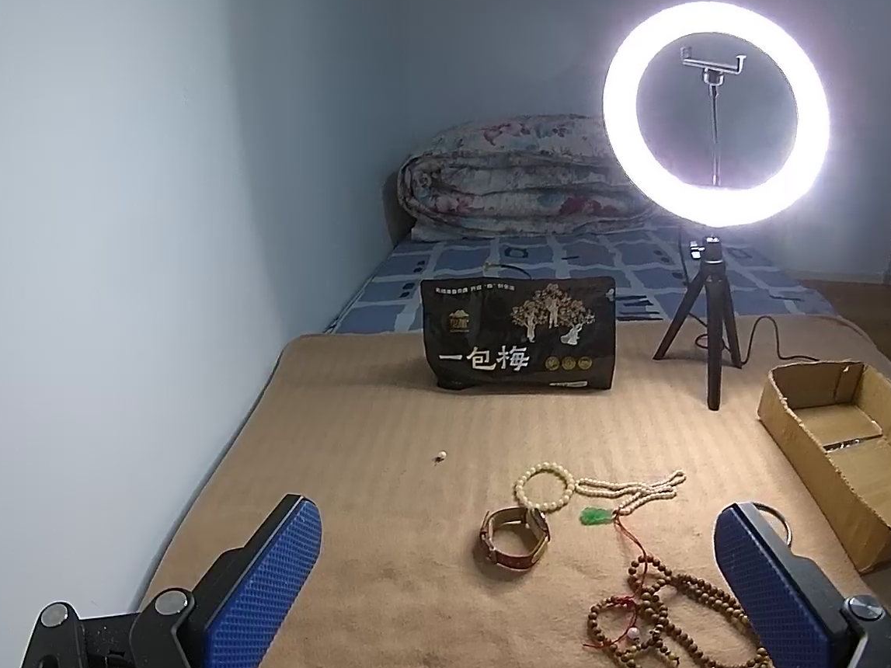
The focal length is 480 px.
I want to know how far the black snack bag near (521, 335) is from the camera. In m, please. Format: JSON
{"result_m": 0.579}
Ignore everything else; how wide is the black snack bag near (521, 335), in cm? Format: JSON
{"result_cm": 13.5}
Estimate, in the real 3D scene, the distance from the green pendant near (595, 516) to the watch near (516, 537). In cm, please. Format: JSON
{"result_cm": 7.5}
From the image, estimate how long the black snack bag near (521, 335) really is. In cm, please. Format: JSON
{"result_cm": 23.7}
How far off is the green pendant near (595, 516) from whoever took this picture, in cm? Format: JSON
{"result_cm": 41.7}
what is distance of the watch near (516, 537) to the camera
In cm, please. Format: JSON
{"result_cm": 40.2}
